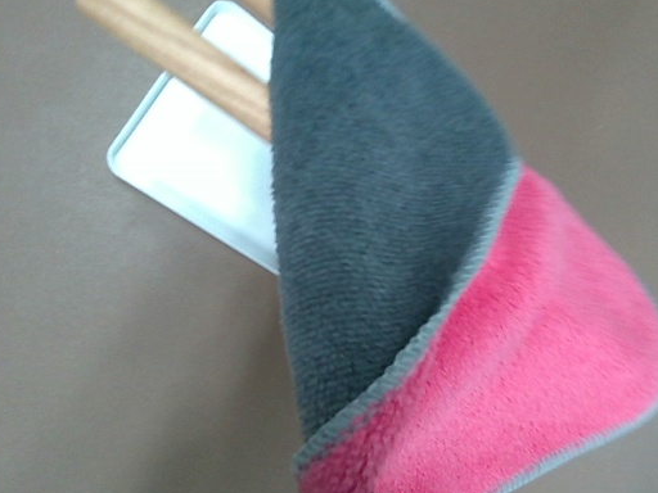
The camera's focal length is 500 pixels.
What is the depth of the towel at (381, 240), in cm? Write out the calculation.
True size ≈ 17.5 cm
Opposite edges: (273, 40), (514, 486)
Size in the image = √((514 - 273)² + (486 - 40)²) = 507 px
Distance = focal length × true size / size in the image = 500 × 17.5 / 507 = 17.3 cm
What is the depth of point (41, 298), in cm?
23.7
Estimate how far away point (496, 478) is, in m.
0.183
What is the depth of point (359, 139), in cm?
14.7
